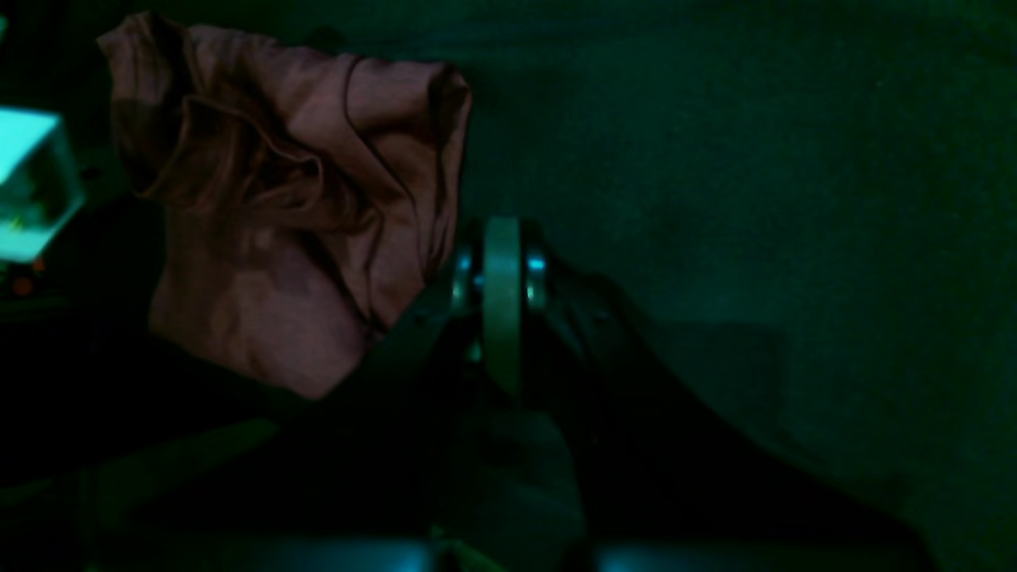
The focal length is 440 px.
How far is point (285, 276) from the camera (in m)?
0.242
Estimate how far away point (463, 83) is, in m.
0.204
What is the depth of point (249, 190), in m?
0.218
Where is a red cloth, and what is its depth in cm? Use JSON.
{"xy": [291, 144], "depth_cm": 20.6}
